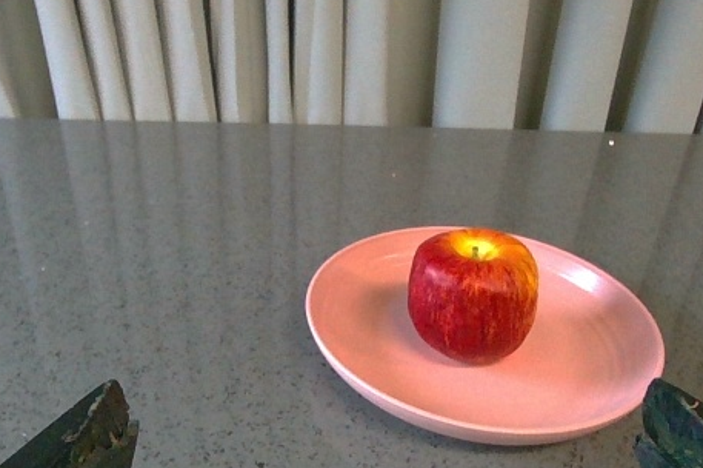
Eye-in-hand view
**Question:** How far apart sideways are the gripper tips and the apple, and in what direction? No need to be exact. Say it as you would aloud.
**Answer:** Seven centimetres to the right

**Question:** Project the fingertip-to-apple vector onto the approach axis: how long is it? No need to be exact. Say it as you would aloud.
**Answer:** Eighteen centimetres

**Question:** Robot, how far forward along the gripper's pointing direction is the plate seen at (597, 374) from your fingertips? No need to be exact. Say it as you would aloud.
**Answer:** Eighteen centimetres

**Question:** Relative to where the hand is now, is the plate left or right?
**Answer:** Right

